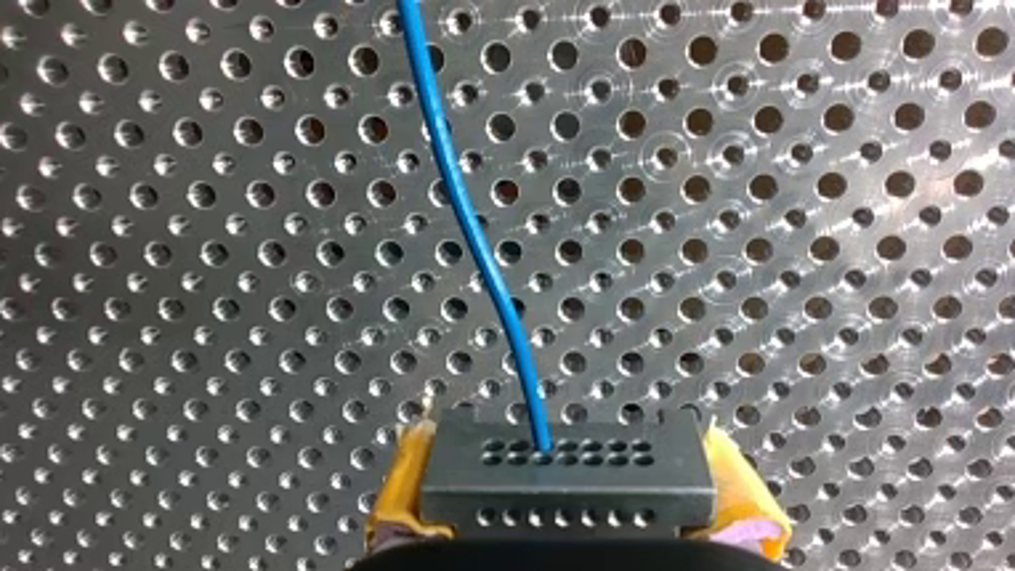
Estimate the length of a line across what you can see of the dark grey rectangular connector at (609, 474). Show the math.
True size ≈ 4.1 cm
Edge pixels: (426, 473), (710, 476)
Size in pixels = √((710 - 426)² + (476 - 473)²) = 284 px
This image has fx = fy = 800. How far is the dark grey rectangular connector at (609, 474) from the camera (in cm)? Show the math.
Depth = focal length × true size / size in pixels = 800 × 4.1 / 284 = 11.5 cm
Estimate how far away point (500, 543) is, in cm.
8.4
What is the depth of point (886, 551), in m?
0.30
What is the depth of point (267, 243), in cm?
26.8
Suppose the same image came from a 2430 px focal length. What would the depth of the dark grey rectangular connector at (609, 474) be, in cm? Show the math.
Depth = focal length × true size / size in pixels = 2430 × 4.1 / 284 = 35.1 cm
